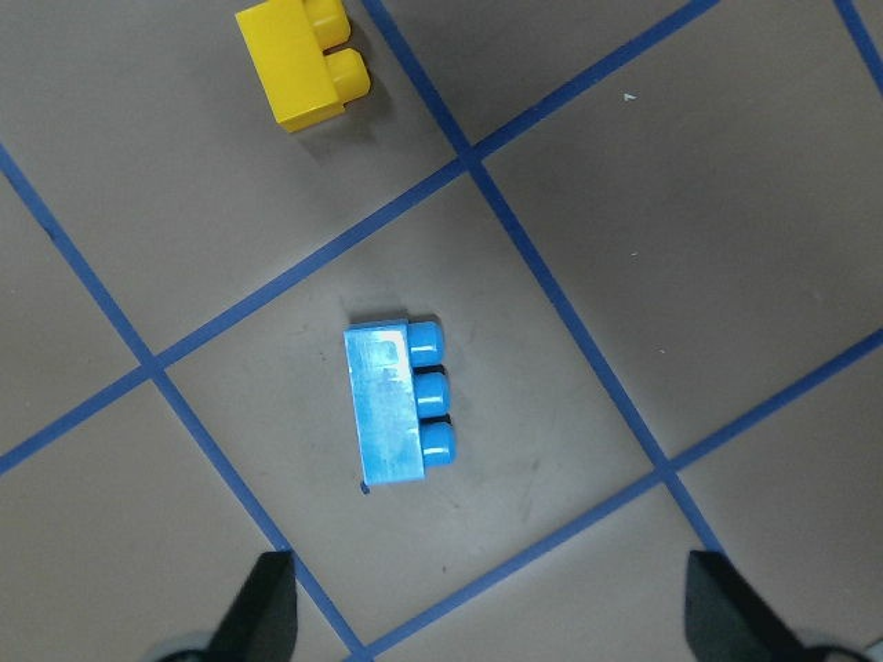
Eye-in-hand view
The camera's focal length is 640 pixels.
1. Does steering the gripper right carry it away from the blue brick located at x=399, y=422? Return a boolean.
True
2. Are the jaws located left of the yellow brick located at x=298, y=62 in this frame? Return a boolean.
False
3. Image question: is the blue brick located at x=399, y=422 up or down from the yellow brick located at x=298, y=62?
Down
